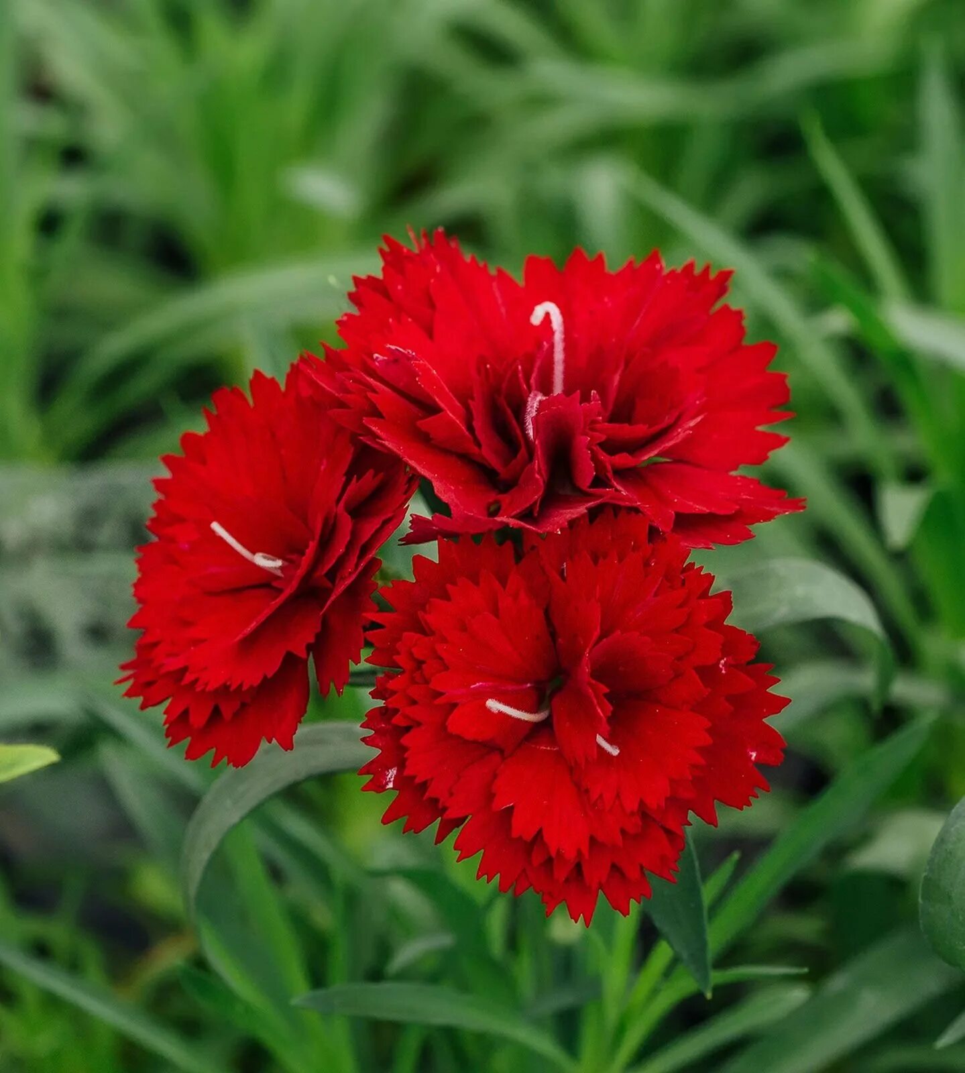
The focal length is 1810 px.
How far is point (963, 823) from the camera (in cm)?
17.7
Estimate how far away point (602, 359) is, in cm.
16.3
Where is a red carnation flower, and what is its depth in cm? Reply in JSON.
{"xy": [562, 389], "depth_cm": 16.3}
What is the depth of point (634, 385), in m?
0.16
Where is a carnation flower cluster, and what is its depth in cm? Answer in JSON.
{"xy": [514, 565], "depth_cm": 15.5}
